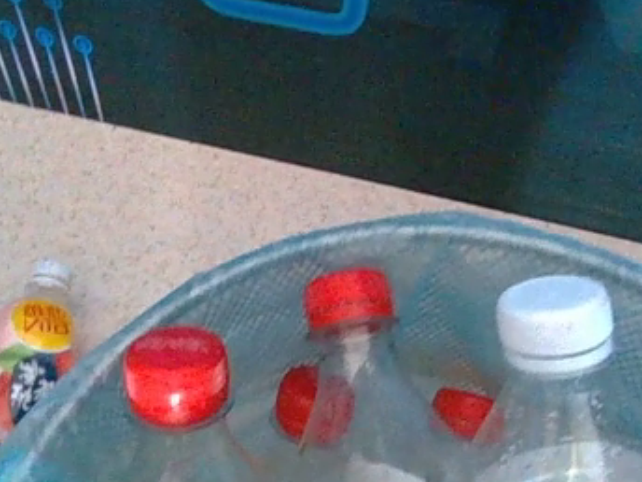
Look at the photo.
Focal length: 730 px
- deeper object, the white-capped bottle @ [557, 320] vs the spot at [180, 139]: the spot at [180, 139]
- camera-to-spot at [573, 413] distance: 207 mm
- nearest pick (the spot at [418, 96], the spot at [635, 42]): the spot at [635, 42]
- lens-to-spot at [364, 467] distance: 221 mm
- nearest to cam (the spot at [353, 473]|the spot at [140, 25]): the spot at [353, 473]
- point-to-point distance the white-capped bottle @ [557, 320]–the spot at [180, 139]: 529 mm
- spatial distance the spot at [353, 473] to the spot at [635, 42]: 390 mm
